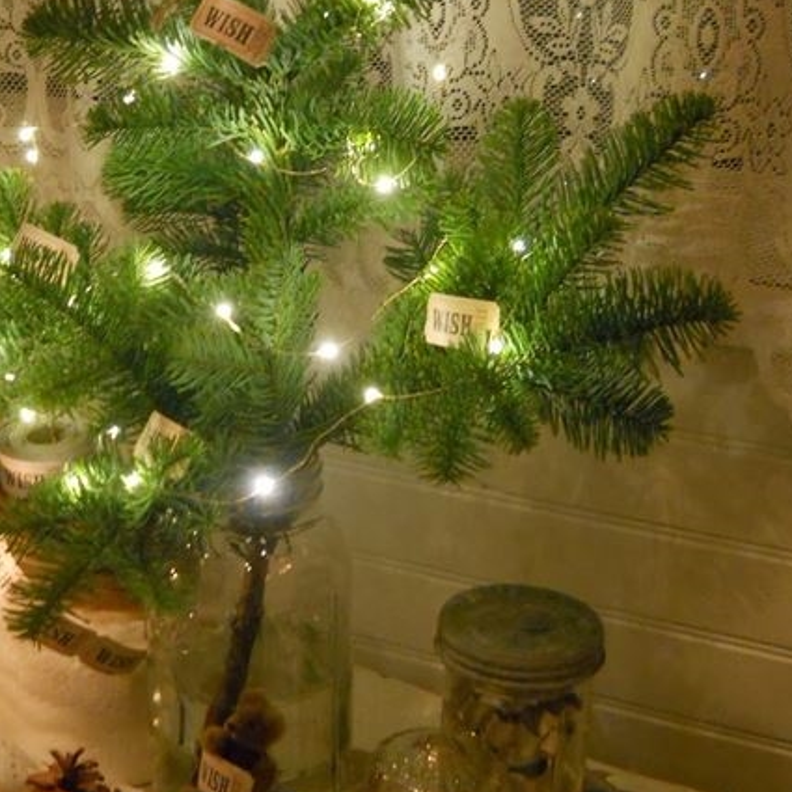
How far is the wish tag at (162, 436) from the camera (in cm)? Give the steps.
Edge pixels: (171, 419), (146, 463)
True size ≈ 3.0 cm
Size in pixels = √((171 - 146)² + (463 - 419)²) = 51 px
Focal length ≈ 1530 px
Distance from the camera = focal length · true size / size in pixels = 1530 · 3.0 / 51 = 90.0 cm
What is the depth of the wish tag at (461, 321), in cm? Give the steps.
Edge pixels: (424, 321), (500, 321)
True size ≈ 4.4 cm
Size in pixels = 500 - 424 = 76 px
Distance from the camera = focal length · true size / size in pixels = 1530 · 4.4 / 76 = 88.6 cm
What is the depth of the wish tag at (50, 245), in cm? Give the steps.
Edge pixels: (18, 233), (79, 259)
True size ≈ 4.3 cm
Size in pixels = √((79 - 18)² + (259 - 233)²) = 66 px
Distance from the camera = focal length · true size / size in pixels = 1530 · 4.3 / 66 = 99.7 cm
